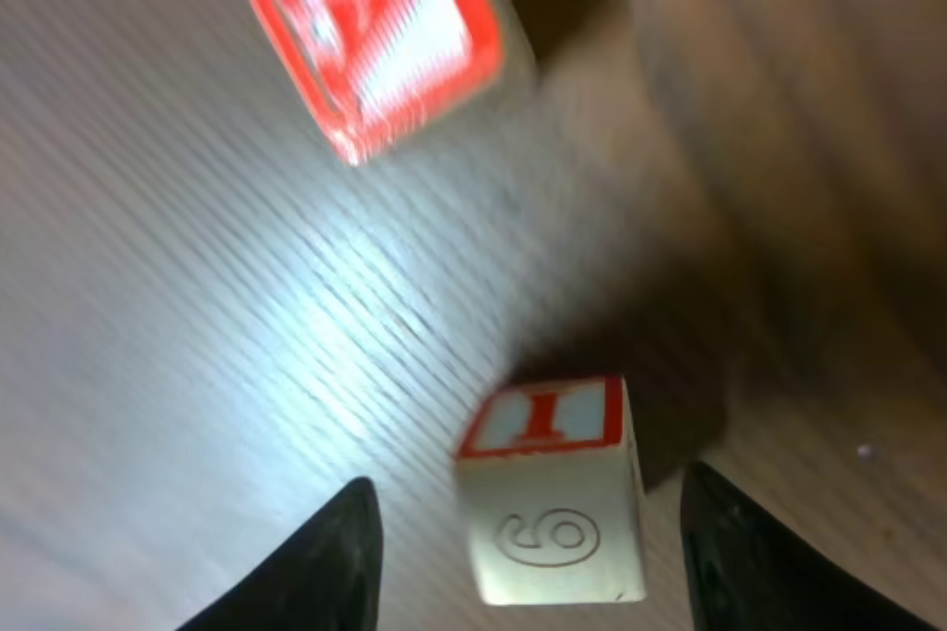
Question: Exercise: find the lateral displacement from the fingertips to the block at <546, 458>. I need it in centimeters. Reply in plain English.
Answer: The left-right offset of the block at <546, 458> with respect to the end effector is 0.5 cm right.

